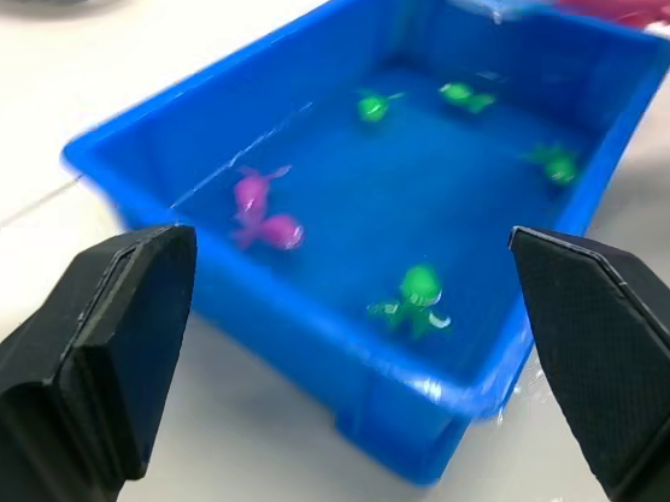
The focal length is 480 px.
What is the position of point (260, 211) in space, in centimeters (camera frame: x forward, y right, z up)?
(25.3, -4.0, 2.1)

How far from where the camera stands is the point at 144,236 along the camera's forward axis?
3.03 inches

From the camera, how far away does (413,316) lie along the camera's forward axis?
0.218 metres

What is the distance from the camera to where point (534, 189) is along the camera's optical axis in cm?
29.5

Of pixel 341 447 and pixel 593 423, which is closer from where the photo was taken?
pixel 593 423

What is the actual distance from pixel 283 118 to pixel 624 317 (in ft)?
0.852

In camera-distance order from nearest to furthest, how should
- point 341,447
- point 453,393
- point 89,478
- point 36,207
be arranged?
point 89,478, point 453,393, point 341,447, point 36,207

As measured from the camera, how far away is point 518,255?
10.0 centimetres

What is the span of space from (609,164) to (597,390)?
0.176 m

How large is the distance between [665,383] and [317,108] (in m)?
0.295

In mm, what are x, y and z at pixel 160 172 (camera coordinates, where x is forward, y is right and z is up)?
(231, -85, 38)

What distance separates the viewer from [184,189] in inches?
9.83

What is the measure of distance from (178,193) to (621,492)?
0.229 metres

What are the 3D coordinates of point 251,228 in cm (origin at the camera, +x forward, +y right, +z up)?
(24.3, -4.3, 1.2)

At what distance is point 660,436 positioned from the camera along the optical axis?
59mm

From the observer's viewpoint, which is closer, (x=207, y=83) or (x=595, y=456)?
(x=595, y=456)

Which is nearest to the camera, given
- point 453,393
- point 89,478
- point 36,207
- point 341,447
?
point 89,478

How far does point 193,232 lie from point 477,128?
282 mm

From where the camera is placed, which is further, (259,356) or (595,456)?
(259,356)

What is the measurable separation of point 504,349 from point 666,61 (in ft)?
0.820

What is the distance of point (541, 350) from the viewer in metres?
0.088

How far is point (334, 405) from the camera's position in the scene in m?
0.192

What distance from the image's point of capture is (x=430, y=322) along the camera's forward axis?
0.713 ft
